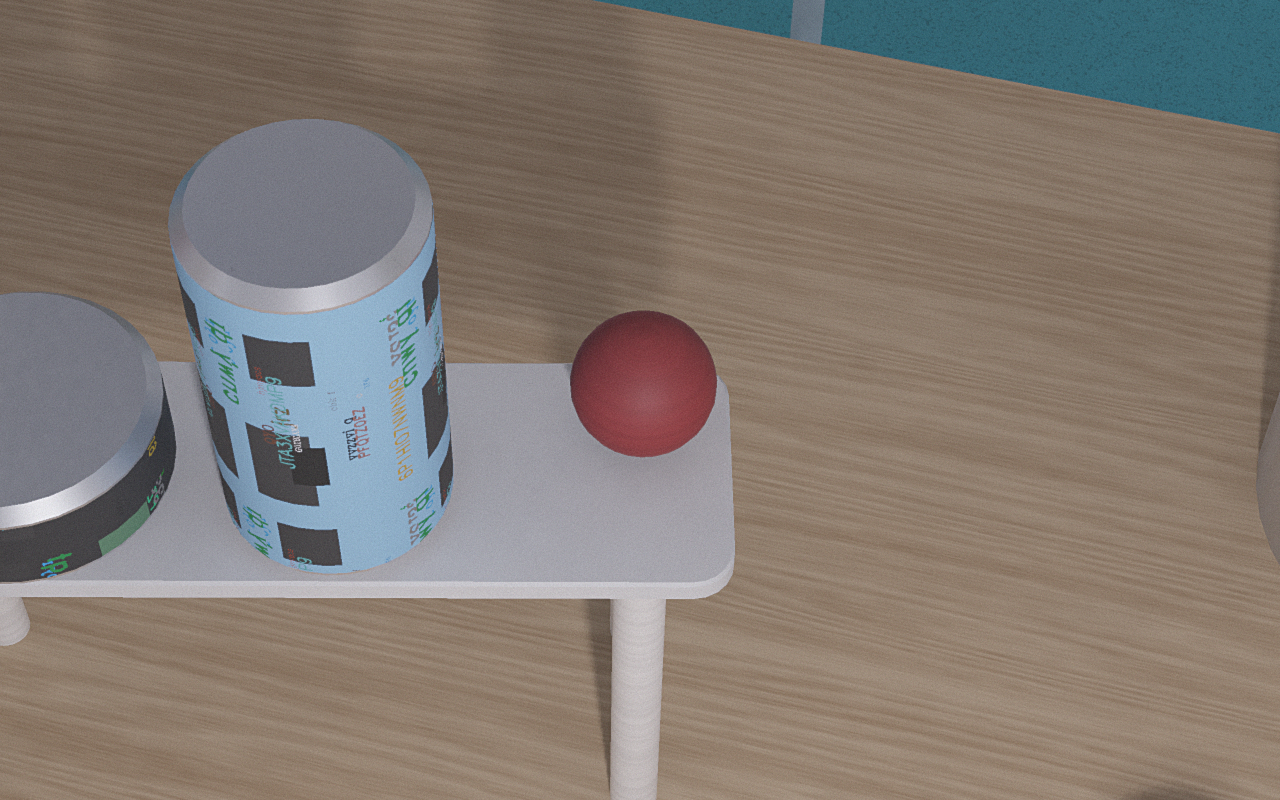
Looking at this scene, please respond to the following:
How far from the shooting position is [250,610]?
0.803 meters

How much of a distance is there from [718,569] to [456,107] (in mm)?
366

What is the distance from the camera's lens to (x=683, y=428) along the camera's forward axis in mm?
653

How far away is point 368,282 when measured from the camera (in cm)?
55.8

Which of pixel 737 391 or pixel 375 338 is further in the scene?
pixel 737 391

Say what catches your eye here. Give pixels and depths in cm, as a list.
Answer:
- ball [643,383]: 64.4 cm

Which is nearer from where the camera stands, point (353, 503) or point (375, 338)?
point (375, 338)

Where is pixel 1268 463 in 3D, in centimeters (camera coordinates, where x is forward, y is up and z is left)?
(82.6, -2.3, -22.7)

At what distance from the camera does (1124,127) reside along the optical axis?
95.9 centimetres

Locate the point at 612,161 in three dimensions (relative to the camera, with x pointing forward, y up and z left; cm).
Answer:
(94.2, 9.8, 1.1)

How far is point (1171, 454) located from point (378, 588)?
13.48 inches

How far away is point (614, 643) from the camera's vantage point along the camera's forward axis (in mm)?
682

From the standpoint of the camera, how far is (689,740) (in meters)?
0.774

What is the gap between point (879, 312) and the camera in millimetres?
894

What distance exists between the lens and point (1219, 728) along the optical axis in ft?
2.561

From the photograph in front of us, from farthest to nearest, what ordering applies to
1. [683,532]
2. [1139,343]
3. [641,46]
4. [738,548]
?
[641,46] → [1139,343] → [738,548] → [683,532]

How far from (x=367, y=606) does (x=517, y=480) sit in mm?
156

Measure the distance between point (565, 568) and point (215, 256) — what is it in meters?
0.149
